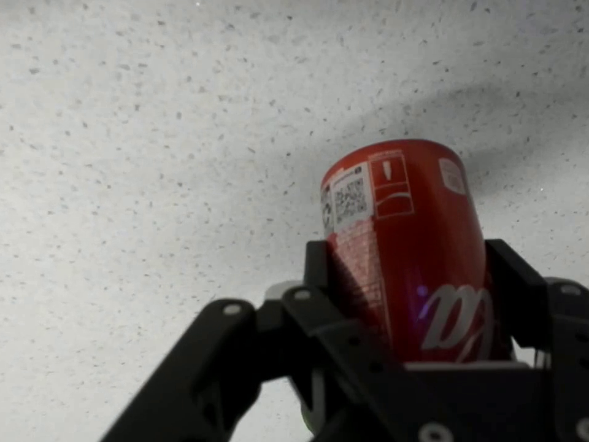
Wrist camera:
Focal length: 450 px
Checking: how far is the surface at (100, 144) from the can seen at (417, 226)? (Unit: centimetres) approx. 14.2cm
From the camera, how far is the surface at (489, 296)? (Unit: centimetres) approx. 13.7cm
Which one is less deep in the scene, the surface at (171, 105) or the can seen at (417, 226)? the can seen at (417, 226)
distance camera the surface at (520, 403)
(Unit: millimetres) approx. 83mm
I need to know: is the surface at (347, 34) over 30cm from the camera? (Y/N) N
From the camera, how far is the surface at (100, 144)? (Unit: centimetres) approx. 20.1cm
